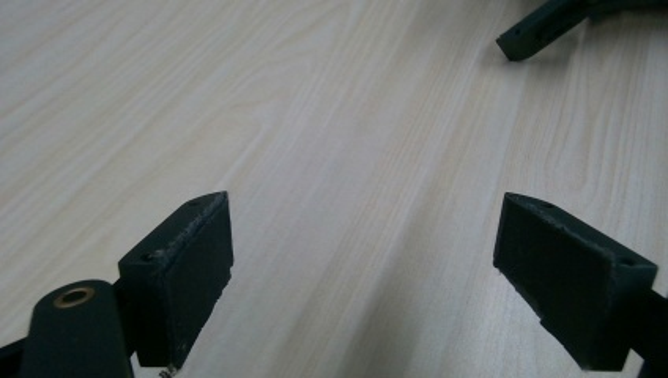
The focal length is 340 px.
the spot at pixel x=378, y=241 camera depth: 16 cm
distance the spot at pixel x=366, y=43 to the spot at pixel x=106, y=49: 17 cm
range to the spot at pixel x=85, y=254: 15 cm
